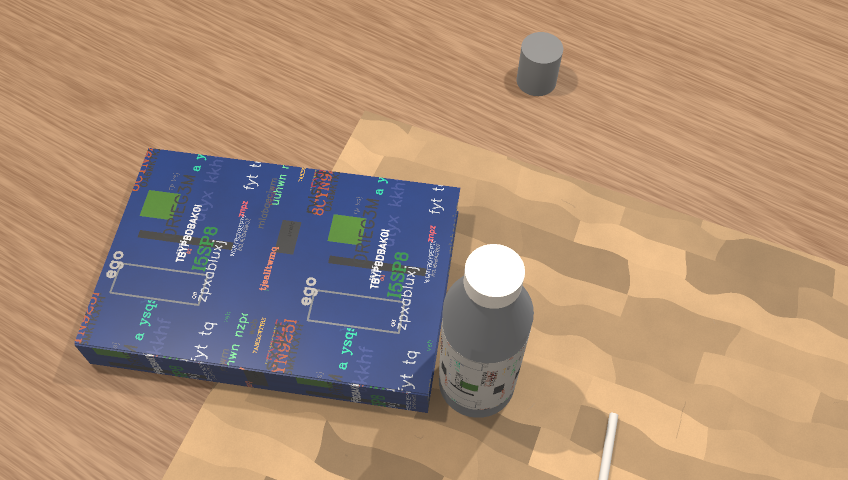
> Could you figure out which of the book @ [276, 279] and the bottle @ [484, 332] is farther away? Tell me briefly.
I think the book.
> For the cylinder @ [539, 63] and point [281, 310], whose distance to the camera is larger? Tell me briefly.
The cylinder @ [539, 63] is the more distant one.
> Find the real distance, not the image one, between the bottle @ [484, 332] and the cylinder @ [539, 63]. Tell me briefly.
~27.6 cm
